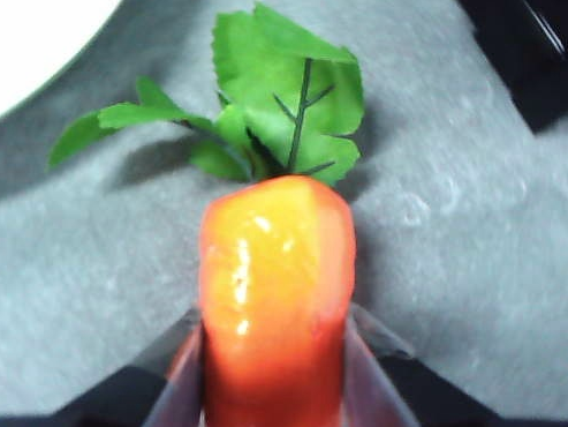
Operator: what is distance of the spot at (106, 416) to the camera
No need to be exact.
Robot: Around 3 inches
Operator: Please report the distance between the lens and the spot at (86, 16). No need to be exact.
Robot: Around 5 inches
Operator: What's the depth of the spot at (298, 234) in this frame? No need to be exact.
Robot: Around 4 inches
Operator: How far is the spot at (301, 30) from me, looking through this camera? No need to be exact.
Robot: Around 5 inches
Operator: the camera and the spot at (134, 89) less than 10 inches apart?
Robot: Yep
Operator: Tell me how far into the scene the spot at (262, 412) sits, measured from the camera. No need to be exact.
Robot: Around 4 inches
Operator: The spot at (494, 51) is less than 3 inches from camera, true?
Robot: Nope
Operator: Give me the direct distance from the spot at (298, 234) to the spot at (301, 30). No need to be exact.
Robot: Around 2 inches
